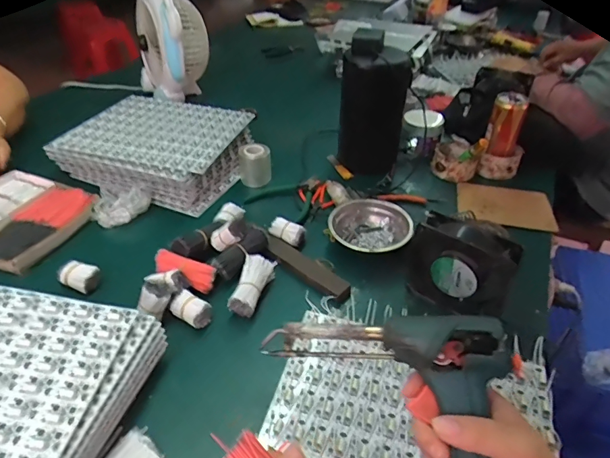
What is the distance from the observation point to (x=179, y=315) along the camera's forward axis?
1.794 ft

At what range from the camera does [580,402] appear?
853 millimetres

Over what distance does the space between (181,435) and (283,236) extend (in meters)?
0.32

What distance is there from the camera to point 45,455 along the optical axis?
13.76 inches

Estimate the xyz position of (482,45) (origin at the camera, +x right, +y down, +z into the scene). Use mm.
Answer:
(722, -747, 1726)

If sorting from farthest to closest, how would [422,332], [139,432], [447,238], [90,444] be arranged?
[447,238]
[139,432]
[90,444]
[422,332]

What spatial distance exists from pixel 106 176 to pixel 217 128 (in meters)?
0.23

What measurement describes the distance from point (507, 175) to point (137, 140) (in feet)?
2.38

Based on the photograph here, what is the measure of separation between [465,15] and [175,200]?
1.87m

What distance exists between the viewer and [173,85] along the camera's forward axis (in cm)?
104.1

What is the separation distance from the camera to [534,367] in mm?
498

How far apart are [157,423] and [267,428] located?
0.384 ft

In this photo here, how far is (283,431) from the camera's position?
0.44 meters

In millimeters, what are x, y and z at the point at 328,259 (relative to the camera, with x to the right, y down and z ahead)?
(36, 47, 661)

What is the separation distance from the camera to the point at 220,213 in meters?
0.70

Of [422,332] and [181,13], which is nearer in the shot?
[422,332]

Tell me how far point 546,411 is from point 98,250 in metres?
0.66

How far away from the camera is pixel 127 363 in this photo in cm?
43.8

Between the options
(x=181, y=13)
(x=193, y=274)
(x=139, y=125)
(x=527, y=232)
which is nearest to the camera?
(x=193, y=274)

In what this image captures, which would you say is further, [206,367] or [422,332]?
[206,367]

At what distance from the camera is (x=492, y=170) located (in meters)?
0.84

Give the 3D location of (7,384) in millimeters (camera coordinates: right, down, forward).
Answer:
(-278, 145, 396)

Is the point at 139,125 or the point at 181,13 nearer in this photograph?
the point at 139,125
